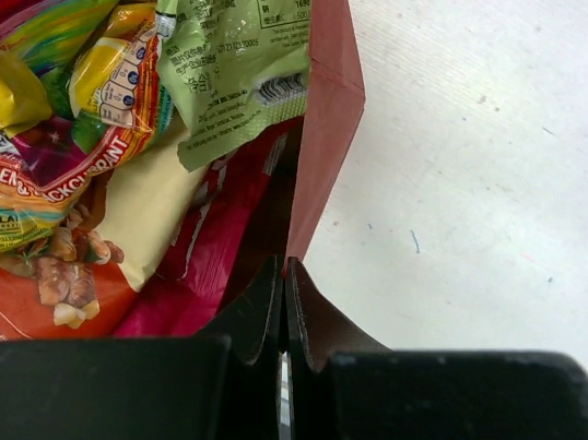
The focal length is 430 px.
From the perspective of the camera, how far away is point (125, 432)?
0.03 m

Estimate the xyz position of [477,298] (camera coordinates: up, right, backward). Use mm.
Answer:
(-76, 176, -415)

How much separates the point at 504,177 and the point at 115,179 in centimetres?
32.6

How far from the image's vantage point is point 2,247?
162 millimetres

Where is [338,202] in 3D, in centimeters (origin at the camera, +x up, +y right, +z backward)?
(1.6, 4.0, -38.7)

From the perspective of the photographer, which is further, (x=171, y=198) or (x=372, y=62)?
(x=372, y=62)

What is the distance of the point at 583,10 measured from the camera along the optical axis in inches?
13.01

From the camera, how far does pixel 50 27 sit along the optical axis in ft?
0.48

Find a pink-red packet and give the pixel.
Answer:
(209,258)

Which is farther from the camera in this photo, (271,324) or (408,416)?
(271,324)

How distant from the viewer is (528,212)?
1.266ft

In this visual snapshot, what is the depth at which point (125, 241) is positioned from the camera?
0.607ft

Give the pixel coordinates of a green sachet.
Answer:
[231, 45]

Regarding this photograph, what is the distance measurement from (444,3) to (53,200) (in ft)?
1.03

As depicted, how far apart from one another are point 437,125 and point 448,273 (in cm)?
14.1

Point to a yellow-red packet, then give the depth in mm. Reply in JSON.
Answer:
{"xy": [28, 181], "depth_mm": 158}

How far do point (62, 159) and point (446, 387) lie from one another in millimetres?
161

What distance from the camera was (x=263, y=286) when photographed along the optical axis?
112 mm

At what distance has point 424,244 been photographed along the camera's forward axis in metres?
0.40
